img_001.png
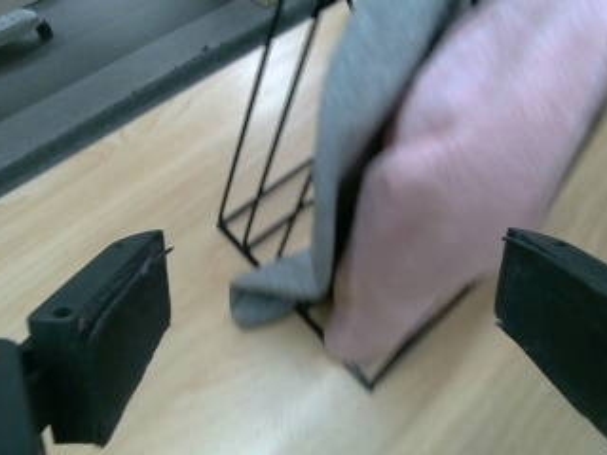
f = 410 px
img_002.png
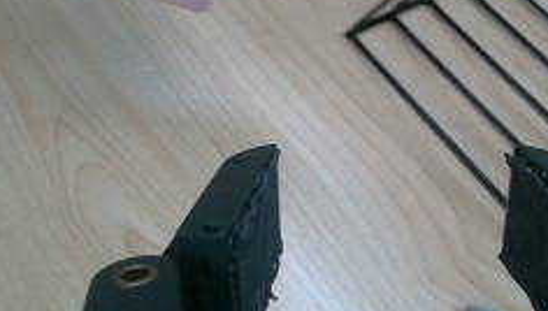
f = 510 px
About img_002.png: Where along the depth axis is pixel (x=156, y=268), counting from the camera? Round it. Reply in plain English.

Its depth is about 7 centimetres.

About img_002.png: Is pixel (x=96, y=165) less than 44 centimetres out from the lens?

yes

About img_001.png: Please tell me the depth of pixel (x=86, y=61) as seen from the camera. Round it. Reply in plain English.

Somewhere near 140 centimetres.

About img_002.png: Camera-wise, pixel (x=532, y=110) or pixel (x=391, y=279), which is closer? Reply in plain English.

Pixel (x=391, y=279), I think.

